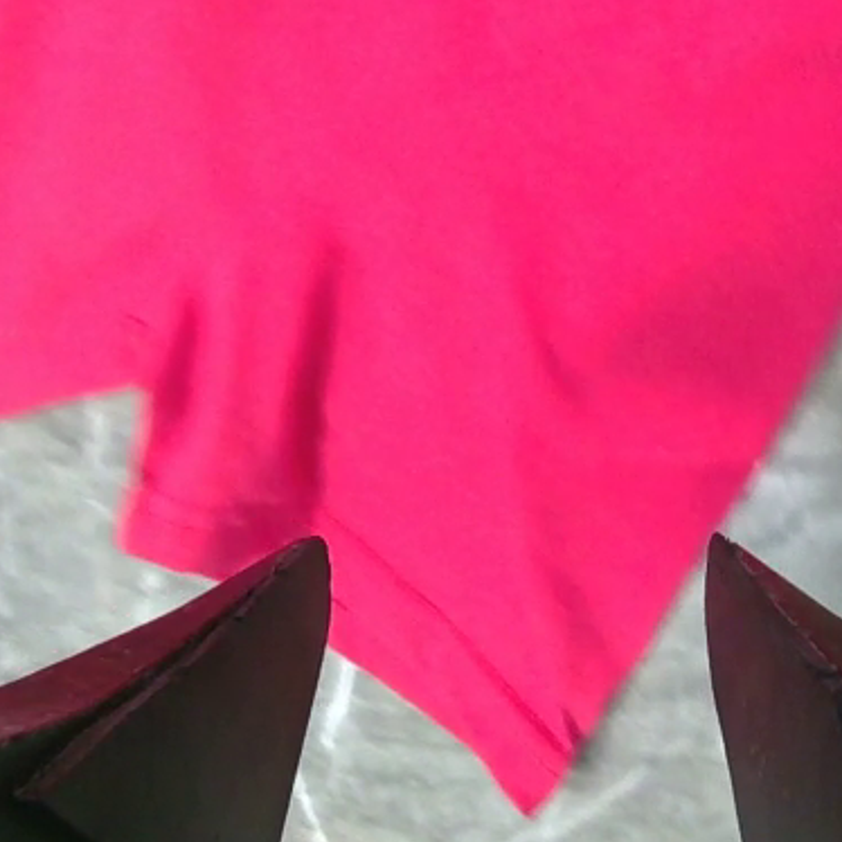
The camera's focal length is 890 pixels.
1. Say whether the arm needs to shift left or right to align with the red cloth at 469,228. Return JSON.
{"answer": "left"}
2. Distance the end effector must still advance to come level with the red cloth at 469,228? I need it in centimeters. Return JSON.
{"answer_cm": 8.3}
